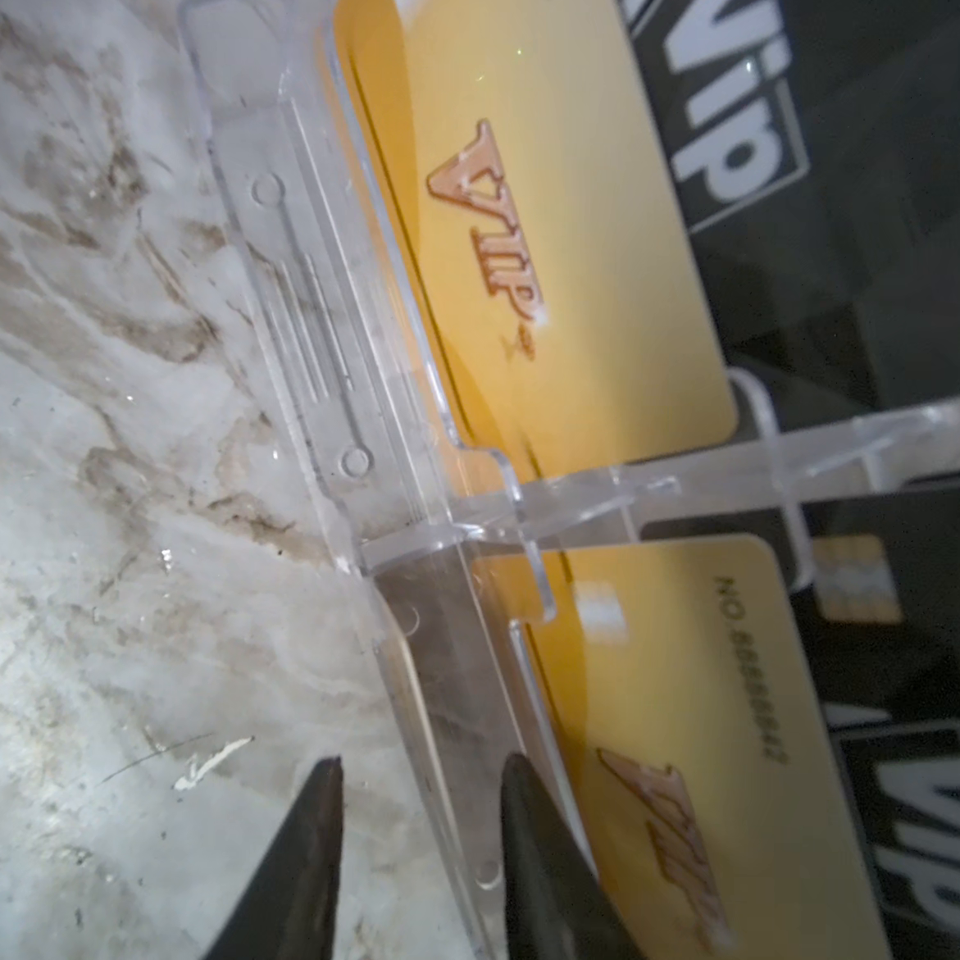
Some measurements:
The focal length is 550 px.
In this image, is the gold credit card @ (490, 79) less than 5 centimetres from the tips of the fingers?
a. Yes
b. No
b

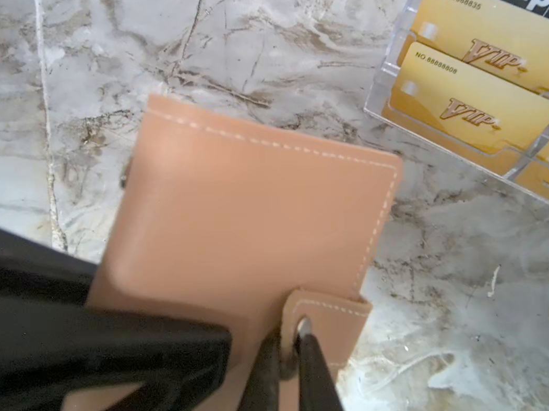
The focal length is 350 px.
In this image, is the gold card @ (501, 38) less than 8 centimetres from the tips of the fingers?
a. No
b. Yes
a

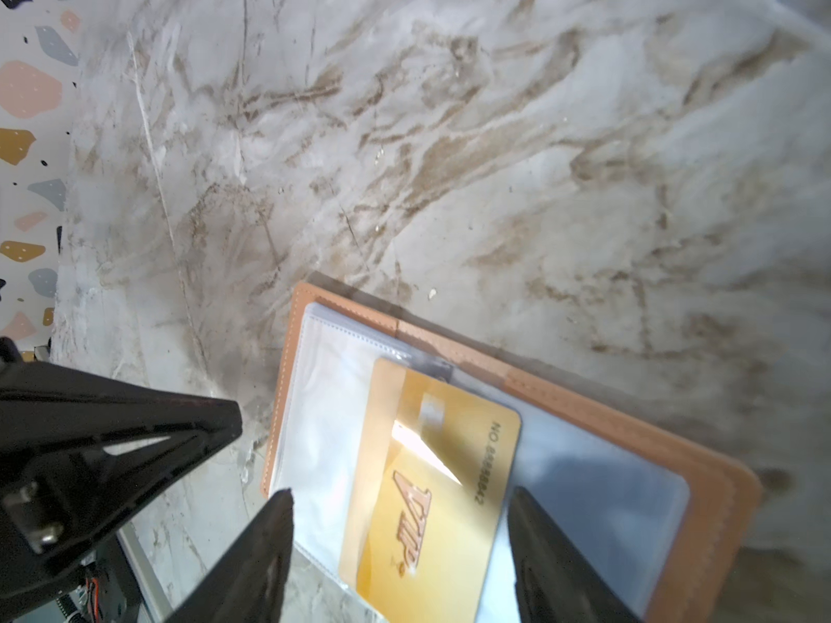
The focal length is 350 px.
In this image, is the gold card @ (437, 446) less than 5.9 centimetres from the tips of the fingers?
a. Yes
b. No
a

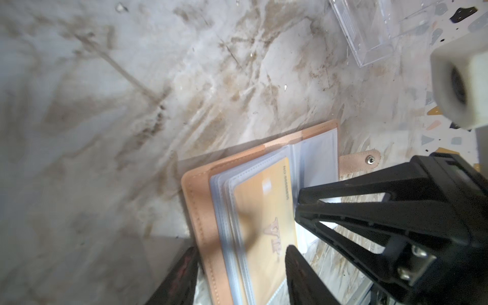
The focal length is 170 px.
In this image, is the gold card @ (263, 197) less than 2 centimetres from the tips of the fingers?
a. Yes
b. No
b

